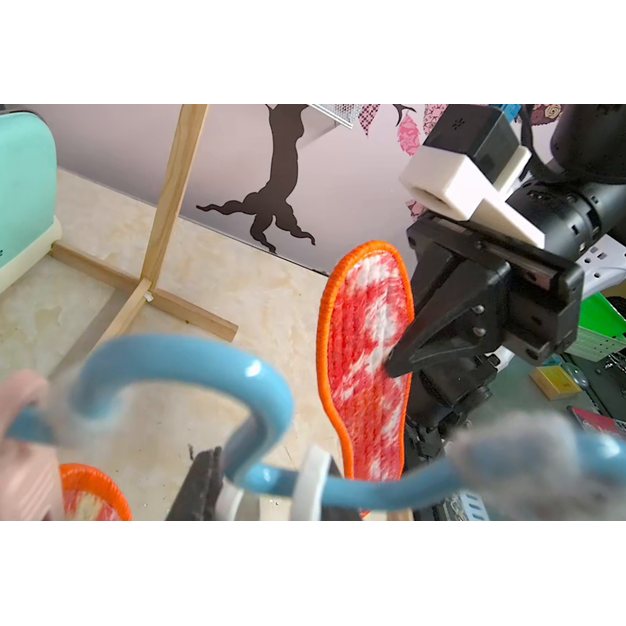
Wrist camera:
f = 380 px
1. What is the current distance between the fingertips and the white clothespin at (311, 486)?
2.1 cm.
